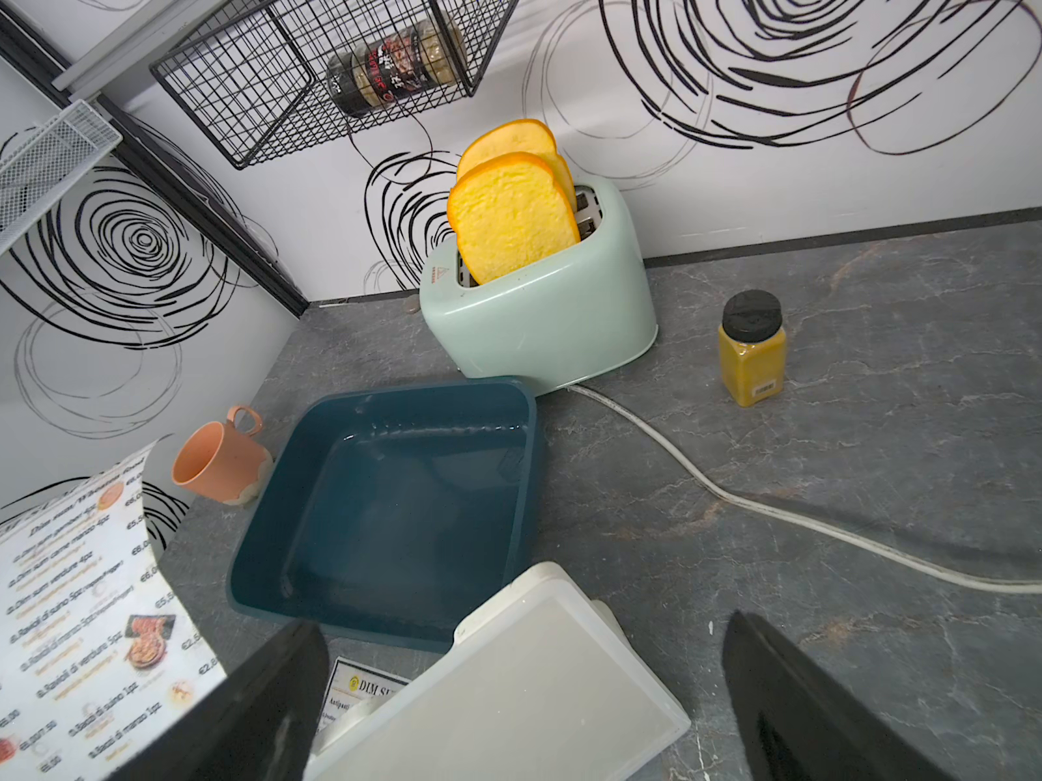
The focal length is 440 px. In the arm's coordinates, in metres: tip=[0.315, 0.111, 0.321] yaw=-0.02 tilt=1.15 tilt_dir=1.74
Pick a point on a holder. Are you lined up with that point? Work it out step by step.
Holder: at (521, 677)
Where the gripper would land if lowered vertically: (680, 714)
Error right in the picture ~ -0.063 m
Error up in the picture ~ 0.009 m
Picture right, in the arm's axes = (cos(yaw), sin(yaw)) = (cos(-0.02), sin(-0.02)) = (1.000, -0.020)
Picture up, in the arm's axes = (-sin(yaw), cos(yaw)) = (0.020, 1.000)
Move = error right * picture right + error up * picture up = -0.063 * (1.000, -0.020) + 0.009 * (0.020, 1.000) = (-0.063, 0.010) m
New position = tip + move = (0.315, 0.111) + (-0.063, 0.010) = (0.252, 0.121) m
Length of the move = sqrt((-0.063)**2 + 0.010**2) = 0.064 m
Lined up (within 0.02 m)? 0.064 >= 0.02, so no
